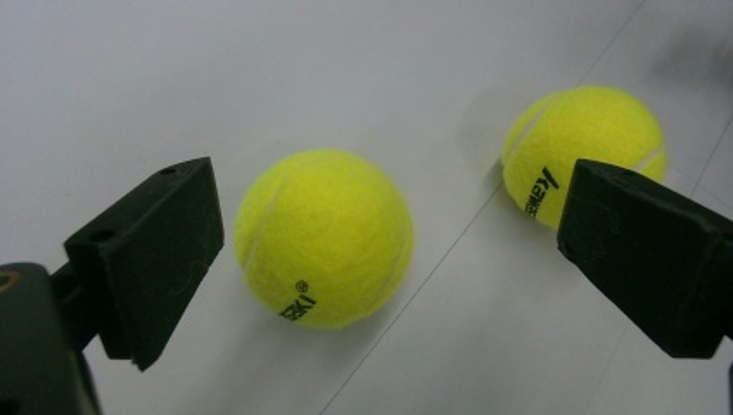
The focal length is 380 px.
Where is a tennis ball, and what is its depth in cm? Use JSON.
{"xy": [324, 222], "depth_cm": 11.4}
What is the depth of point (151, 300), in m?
0.067
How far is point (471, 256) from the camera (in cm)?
18.6
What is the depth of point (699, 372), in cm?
18.4
